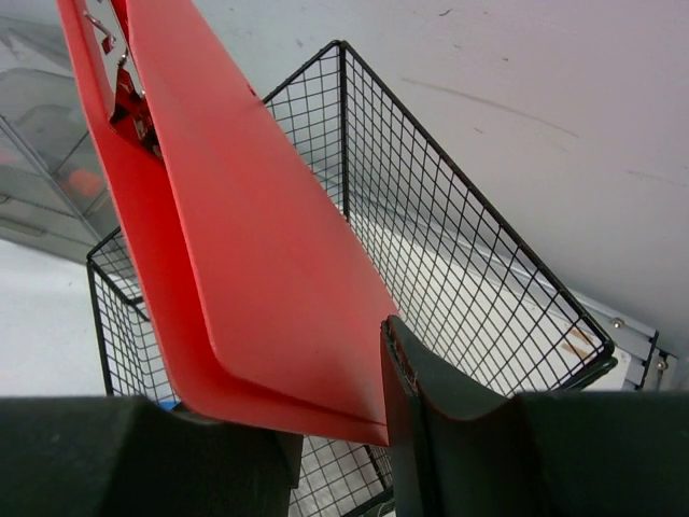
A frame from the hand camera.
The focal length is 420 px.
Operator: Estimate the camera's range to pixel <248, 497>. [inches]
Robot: 2.7 inches.
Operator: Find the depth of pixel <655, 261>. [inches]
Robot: 15.5 inches.
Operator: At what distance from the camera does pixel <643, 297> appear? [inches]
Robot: 16.7 inches.
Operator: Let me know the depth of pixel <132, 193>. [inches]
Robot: 3.3 inches.
